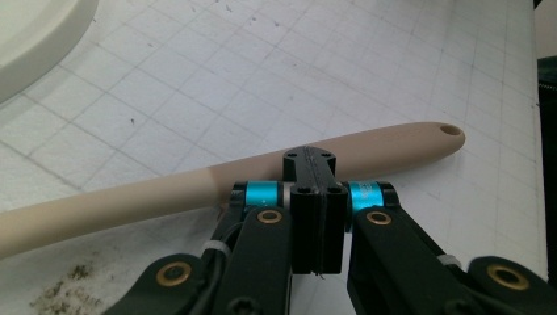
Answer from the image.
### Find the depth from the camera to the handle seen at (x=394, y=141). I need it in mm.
118 mm

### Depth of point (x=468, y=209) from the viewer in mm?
141 mm

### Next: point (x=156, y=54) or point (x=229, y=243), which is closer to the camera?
point (x=229, y=243)

